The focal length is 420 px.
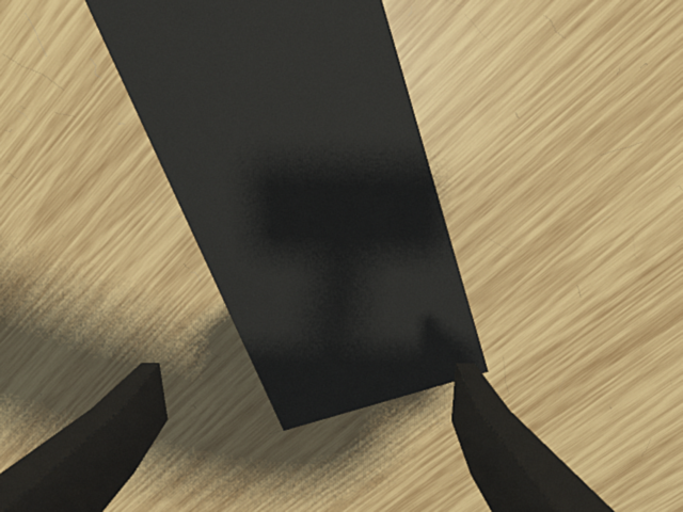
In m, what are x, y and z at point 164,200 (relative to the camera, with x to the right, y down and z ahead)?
(-0.076, -0.024, 0.183)

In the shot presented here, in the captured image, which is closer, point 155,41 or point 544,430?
point 155,41

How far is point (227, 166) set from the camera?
5.36 inches

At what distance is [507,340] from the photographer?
19.9cm

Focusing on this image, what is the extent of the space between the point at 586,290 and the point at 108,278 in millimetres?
217

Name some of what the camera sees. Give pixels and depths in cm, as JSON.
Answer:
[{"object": "box", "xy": [302, 191], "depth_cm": 13.8}]

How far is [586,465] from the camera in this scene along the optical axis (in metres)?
0.219

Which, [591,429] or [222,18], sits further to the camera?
[591,429]

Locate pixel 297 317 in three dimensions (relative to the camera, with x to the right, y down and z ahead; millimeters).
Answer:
(-16, 22, 151)

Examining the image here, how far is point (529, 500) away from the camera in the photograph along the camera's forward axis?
6.6 cm

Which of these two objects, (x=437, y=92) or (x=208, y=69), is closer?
(x=208, y=69)

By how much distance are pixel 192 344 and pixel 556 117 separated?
0.618ft

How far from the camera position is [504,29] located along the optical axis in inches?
6.37

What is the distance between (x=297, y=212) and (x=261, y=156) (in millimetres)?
21

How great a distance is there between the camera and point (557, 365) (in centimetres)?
20.3

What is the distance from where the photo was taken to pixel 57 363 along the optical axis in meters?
0.206

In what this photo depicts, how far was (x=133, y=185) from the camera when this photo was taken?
0.594 feet

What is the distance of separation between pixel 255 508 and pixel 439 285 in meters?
0.172
